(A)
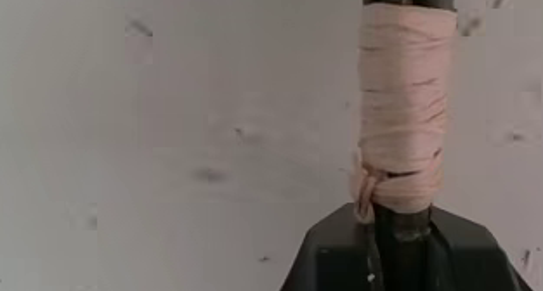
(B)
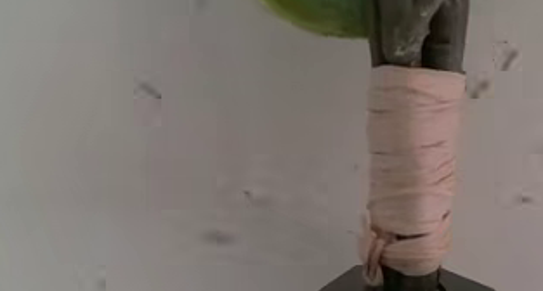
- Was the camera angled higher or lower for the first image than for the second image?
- Lower
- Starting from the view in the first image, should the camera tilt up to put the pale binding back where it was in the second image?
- Yes
